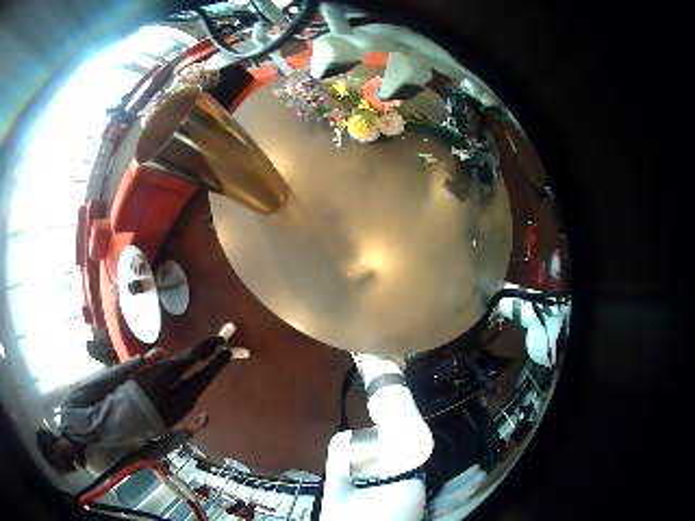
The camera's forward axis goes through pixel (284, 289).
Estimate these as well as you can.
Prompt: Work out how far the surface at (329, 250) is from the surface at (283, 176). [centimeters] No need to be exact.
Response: 20 centimeters

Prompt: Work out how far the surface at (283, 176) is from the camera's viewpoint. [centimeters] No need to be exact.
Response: 32 centimeters

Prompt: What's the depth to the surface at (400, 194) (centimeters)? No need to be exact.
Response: 26 centimeters

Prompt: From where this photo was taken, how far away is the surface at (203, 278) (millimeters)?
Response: 1478 millimeters

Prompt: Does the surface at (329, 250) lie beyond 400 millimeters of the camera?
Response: nope

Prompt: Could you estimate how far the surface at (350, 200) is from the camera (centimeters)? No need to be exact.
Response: 29 centimeters

